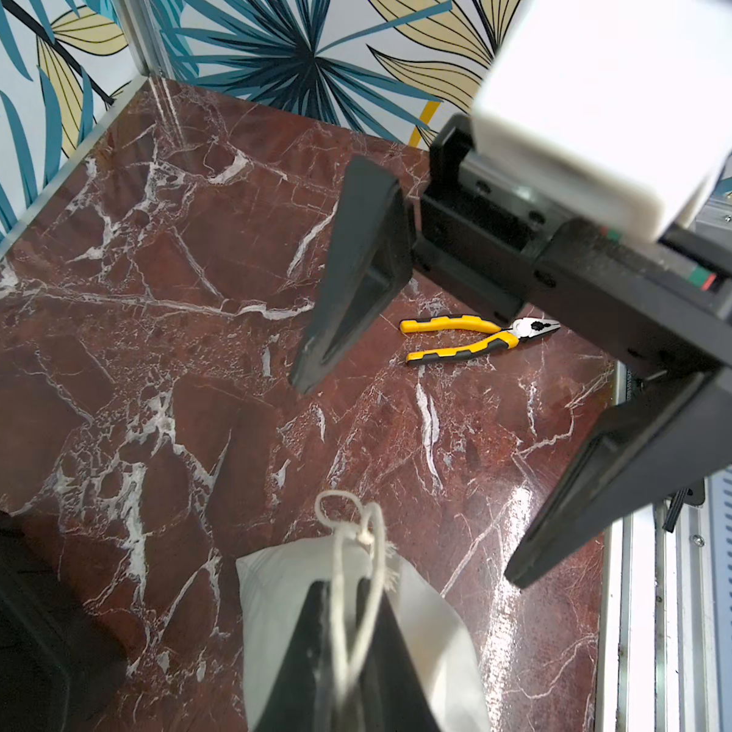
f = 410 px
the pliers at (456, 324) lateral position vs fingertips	125 mm right.
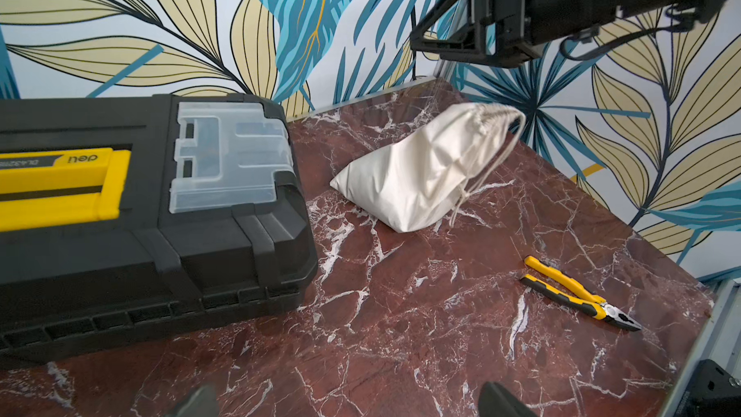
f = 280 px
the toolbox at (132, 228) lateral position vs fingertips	156 mm left.
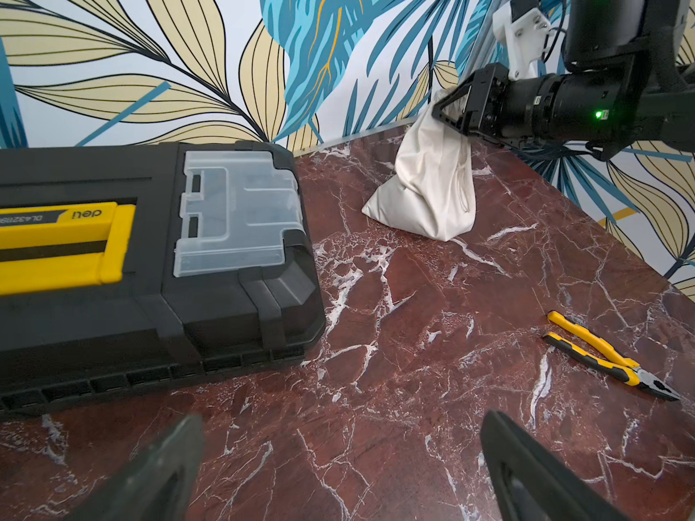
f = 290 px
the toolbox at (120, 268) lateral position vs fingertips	160 mm left.
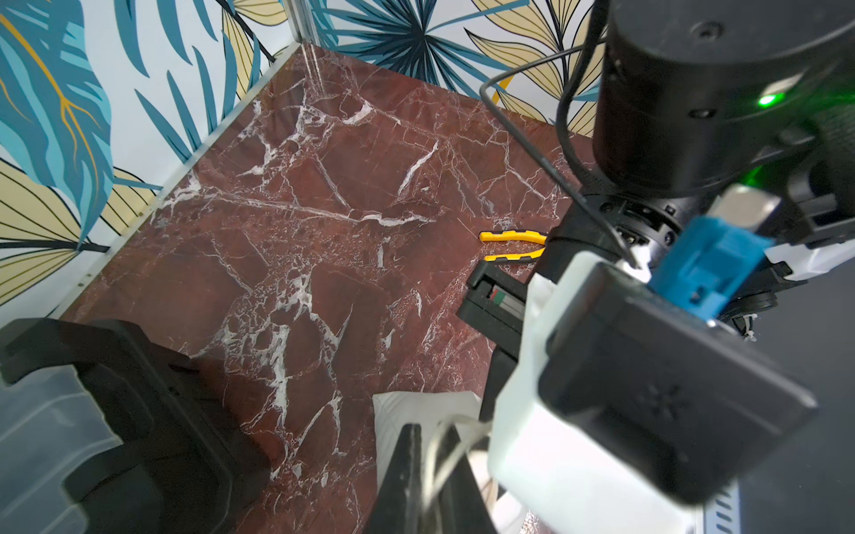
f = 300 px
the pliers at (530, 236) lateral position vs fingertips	155 mm right.
